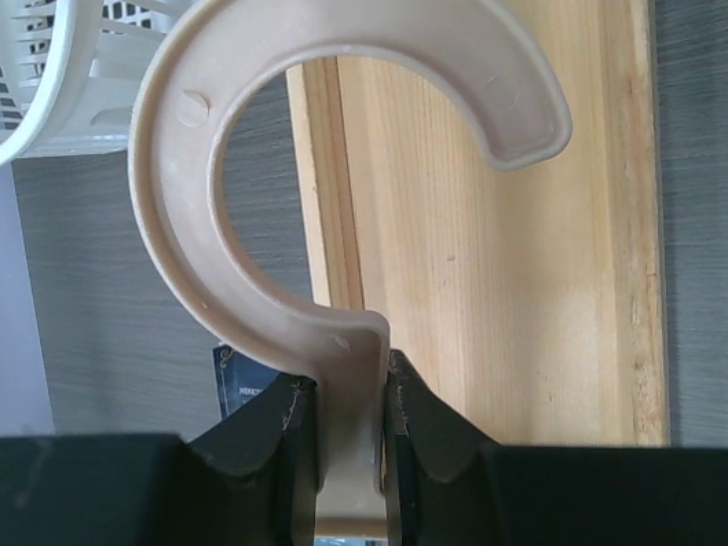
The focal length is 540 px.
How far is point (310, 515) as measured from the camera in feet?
0.313

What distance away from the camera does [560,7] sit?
0.340 metres

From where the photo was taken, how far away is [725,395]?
0.325 meters

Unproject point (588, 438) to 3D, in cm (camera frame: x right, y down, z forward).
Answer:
(15.6, 11.5, 36.9)

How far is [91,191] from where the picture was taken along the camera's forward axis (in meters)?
0.636

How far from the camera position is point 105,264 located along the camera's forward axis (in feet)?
2.109

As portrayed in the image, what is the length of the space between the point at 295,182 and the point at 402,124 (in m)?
0.115

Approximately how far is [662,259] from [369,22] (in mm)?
288

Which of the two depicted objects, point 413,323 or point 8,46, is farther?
point 8,46

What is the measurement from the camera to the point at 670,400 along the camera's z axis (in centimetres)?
34.2

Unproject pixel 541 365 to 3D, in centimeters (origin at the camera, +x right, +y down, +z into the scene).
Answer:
(12.6, 6.5, 37.9)

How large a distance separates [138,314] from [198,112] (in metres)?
0.583

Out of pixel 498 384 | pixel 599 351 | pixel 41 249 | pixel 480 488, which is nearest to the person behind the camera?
pixel 480 488

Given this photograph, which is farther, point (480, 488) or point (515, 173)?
point (515, 173)

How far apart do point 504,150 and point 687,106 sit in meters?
0.283

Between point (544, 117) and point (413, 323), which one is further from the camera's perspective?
point (413, 323)

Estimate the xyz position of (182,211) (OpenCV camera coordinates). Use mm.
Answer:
(-34, -12, 101)

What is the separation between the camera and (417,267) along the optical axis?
419 mm

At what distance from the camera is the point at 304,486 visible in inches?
3.30

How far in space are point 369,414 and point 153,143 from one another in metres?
0.068

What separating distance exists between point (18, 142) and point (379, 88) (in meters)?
0.275

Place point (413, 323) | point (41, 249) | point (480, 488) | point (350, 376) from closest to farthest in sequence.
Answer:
point (480, 488) < point (350, 376) < point (413, 323) < point (41, 249)

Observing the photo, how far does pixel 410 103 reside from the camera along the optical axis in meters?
0.402
